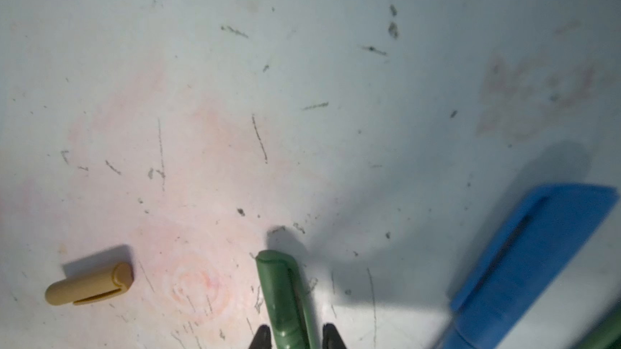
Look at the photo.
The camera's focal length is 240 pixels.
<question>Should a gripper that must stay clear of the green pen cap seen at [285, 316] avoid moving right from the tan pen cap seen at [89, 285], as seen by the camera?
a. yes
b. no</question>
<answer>a</answer>
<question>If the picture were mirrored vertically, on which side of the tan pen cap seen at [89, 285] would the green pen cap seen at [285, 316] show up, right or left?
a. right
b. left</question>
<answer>a</answer>
